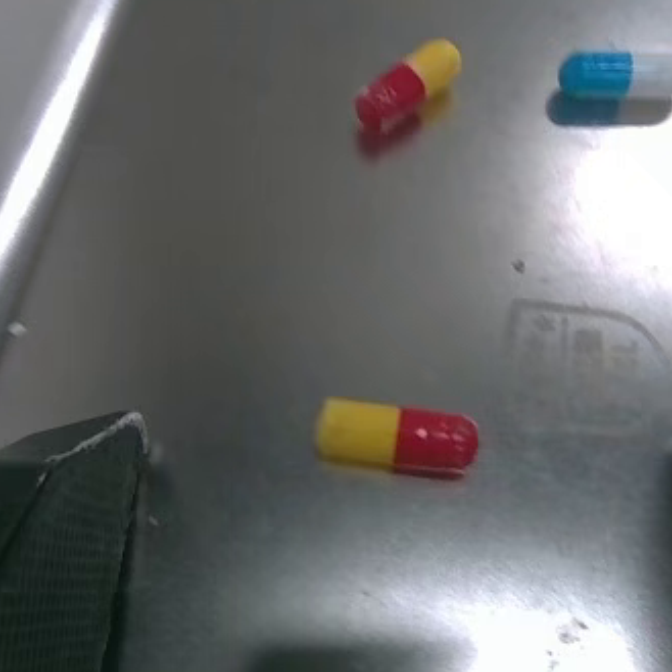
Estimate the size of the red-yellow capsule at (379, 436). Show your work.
Physical size ≈ 2.0 cm
Edge pixels: (316, 428), (476, 449)
Size in pixels = √((476 − 316)² + (449 − 428)²) = 161 px
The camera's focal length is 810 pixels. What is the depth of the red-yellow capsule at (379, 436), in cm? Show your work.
Distance from the camera = focal length × physical size / size in pixels = 810 × 2.0 / 161 = 10.1 cm
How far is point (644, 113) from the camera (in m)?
0.132
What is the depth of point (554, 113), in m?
0.132
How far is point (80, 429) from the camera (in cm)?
9.0
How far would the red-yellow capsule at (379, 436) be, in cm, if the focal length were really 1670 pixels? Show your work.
Distance from the camera = focal length × physical size / size in pixels = 1670 × 2.0 / 161 = 20.7 cm
